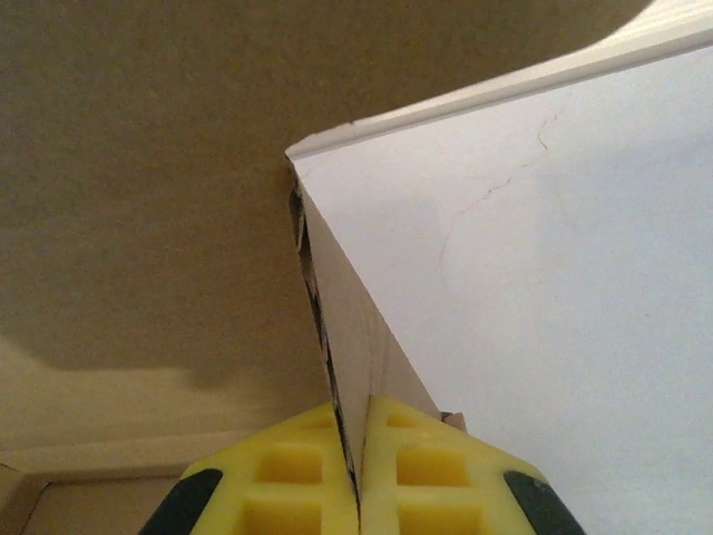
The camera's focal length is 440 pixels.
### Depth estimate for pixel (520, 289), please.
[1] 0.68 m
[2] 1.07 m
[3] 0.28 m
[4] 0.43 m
3

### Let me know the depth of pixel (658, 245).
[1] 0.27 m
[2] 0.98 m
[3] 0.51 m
1

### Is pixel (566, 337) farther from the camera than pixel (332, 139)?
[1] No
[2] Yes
1

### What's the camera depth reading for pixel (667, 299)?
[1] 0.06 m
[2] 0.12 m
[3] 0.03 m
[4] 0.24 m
4

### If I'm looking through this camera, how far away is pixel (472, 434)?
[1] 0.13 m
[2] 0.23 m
2

